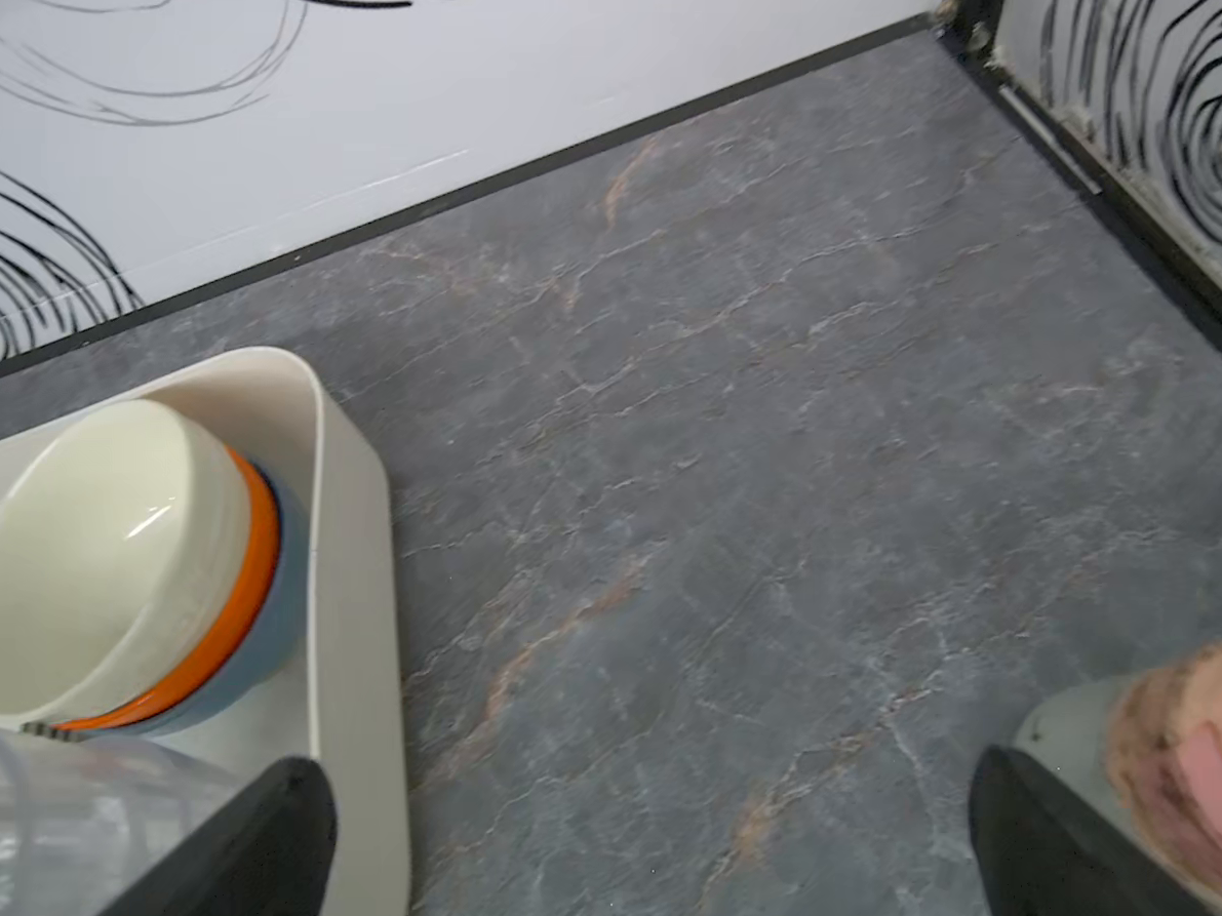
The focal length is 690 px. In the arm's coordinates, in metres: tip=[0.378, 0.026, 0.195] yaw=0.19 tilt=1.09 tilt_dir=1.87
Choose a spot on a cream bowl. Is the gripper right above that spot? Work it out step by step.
Cream bowl: at (100, 574)
Going straight down, the gripper lands at: (747, 856)
Gap right in the picture ~ -0.265 m
Gap up in the picture ~ 0.098 m
Picture right, in the arm's axes = (cos(yaw), sin(yaw)) = (cos(0.19), sin(0.19)) = (0.982, 0.189)
Picture up, in the arm's axes = (-sin(yaw), cos(yaw)) = (-0.189, 0.982)
Move = gap right * picture right + gap up * picture up = -0.265 * (0.982, 0.189) + 0.098 * (-0.189, 0.982) = (-0.279, 0.046) m
Target = tip + move = (0.378, 0.026) + (-0.279, 0.046) = (0.099, 0.072) m
Distance to move = sqrt((-0.279)**2 + 0.046**2) = 0.283 m
Lined up (within 0.02 m)? 0.283 >= 0.02, so no
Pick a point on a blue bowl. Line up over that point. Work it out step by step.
Blue bowl: at (271, 639)
Going straight down, the gripper lands at: (747, 856)
Gap right in the picture ~ -0.186 m
Gap up in the picture ~ 0.072 m
Picture right, in the arm's axes = (cos(yaw), sin(yaw)) = (cos(0.19), sin(0.19)) = (0.982, 0.189)
Picture up, in the arm's axes = (-sin(yaw), cos(yaw)) = (-0.189, 0.982)
Move = gap right * picture right + gap up * picture up = -0.186 * (0.982, 0.189) + 0.072 * (-0.189, 0.982) = (-0.196, 0.036) m
Target = tip + move = (0.378, 0.026) + (-0.196, 0.036) = (0.182, 0.062) m
Distance to move = sqrt((-0.196)**2 + 0.036**2) = 0.199 m
Lined up before the move (within 0.02 m)? 0.199 >= 0.02, so no
